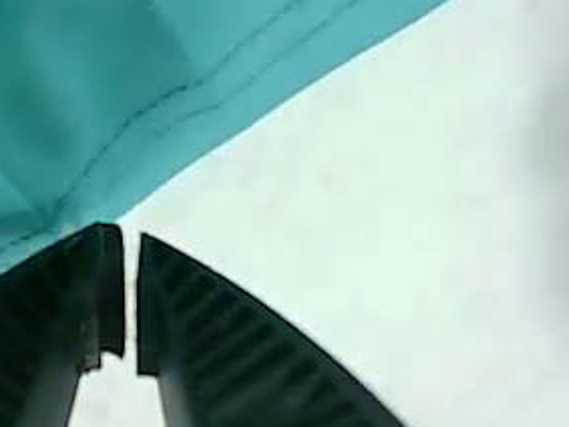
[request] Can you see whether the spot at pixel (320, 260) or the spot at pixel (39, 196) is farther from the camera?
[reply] The spot at pixel (320, 260)
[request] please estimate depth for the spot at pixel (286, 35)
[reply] 14.8 centimetres
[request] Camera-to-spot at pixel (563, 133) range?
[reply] 17.1 centimetres
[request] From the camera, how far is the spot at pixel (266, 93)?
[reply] 15.2 centimetres
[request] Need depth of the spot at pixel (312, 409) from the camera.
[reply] 9.9 centimetres
